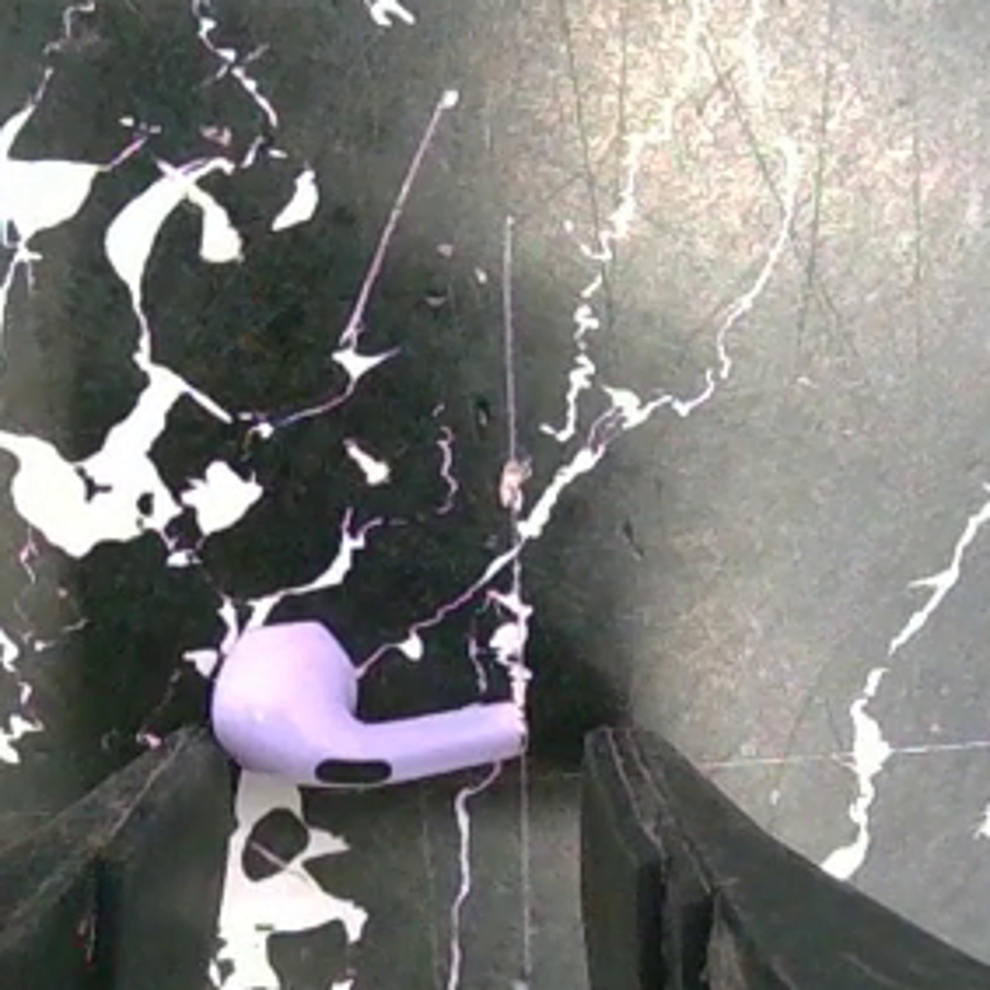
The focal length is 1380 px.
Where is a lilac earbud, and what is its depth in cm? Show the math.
Position in the image: (285, 690)
Edges: (219, 679), (517, 758)
Size in pixels = sqrt((517 - 219)^2 + (758 - 679)^2) = 308 px
Physical size ≈ 3.4 cm
Distance = focal length * physical size / size in pixels = 1380 * 3.4 / 308 = 15.2 cm
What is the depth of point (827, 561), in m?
0.149
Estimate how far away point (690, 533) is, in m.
0.146
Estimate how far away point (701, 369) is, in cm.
14.0
